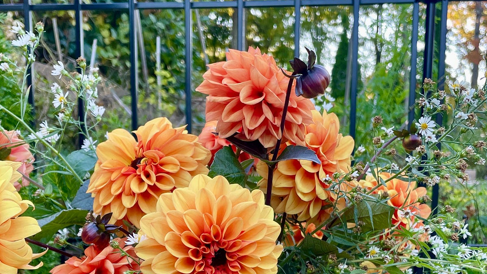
The depth of the dahlia bud located at (310,77) is 69.0 cm.
From the lens, the peach dahlia bloom located at (210,243) is about 64.7 cm away.
The vector from the peach dahlia bloom located at (210,243) to the dahlia stem located at (278,143) has a length of 12.8 cm.
The surface at (323,229) is at a depth of 77.4 cm.
